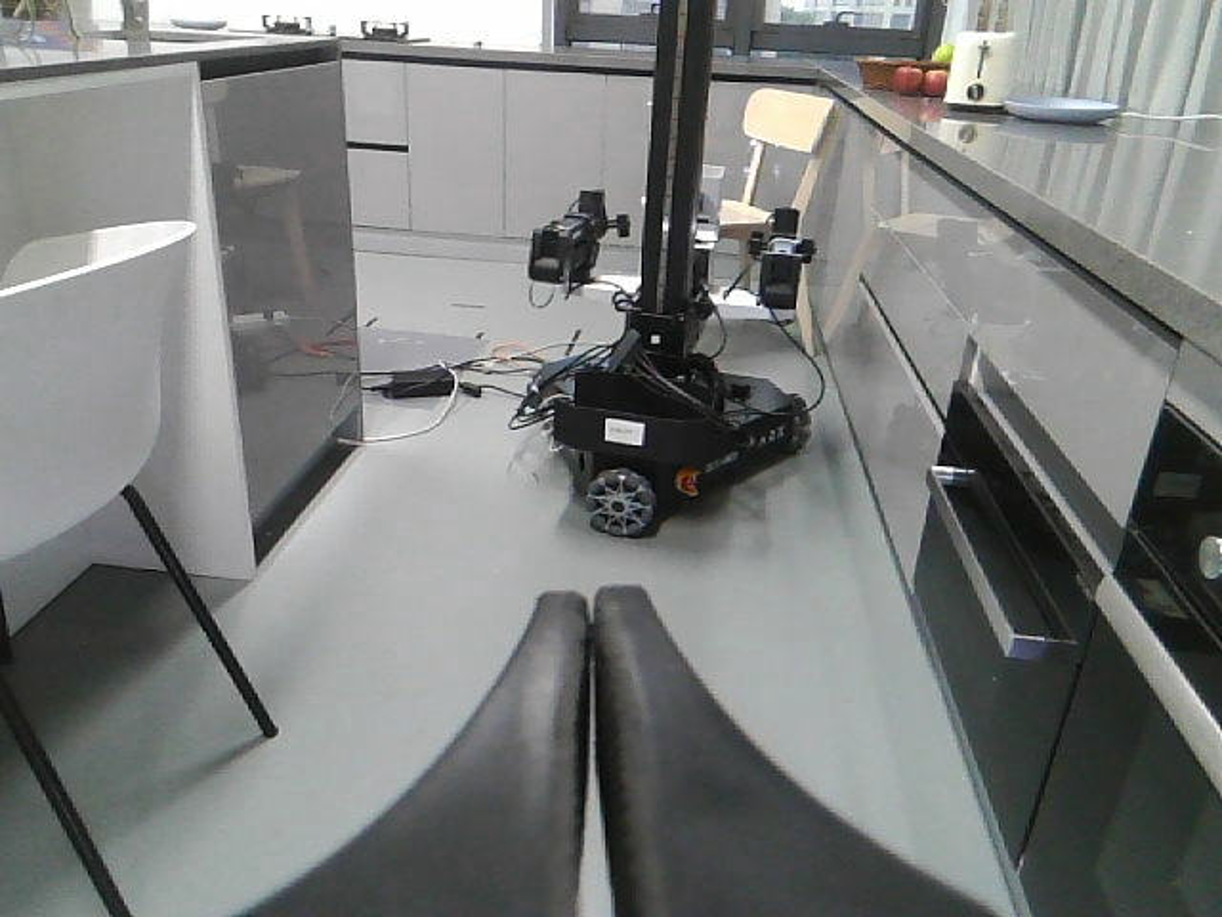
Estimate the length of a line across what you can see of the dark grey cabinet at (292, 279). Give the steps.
True size ~ 87.3 cm
Opposite edges: (270, 72), (315, 492)
Size in pixels = sqrt((315 - 270)**2 + (492 - 72)**2) = 422 px
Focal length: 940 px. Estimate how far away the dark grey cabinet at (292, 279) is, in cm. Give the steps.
Distance = focal length * true size / size in pixels = 940 * 87.3 / 422 = 194.5 cm
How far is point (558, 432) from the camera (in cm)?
197.6
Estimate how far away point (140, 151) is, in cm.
140.0
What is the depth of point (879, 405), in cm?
201.0
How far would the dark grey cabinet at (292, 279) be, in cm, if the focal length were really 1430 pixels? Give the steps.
Distance = focal length * true size / size in pixels = 1430 * 87.3 / 422 = 295.8 cm
